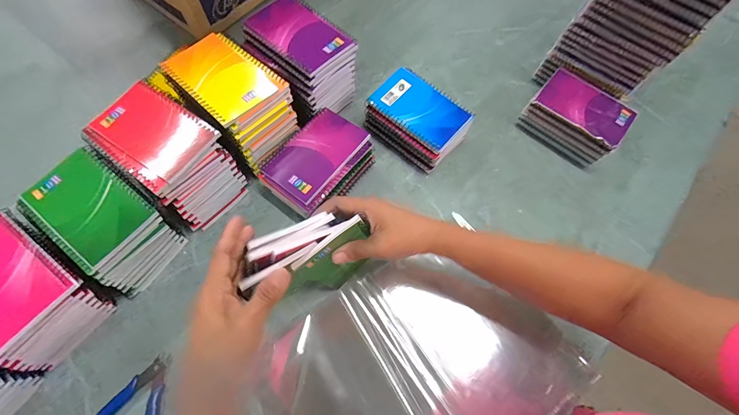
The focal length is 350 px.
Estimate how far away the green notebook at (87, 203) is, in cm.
38.3
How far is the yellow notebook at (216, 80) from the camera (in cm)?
42.2
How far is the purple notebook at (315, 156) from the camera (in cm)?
45.8
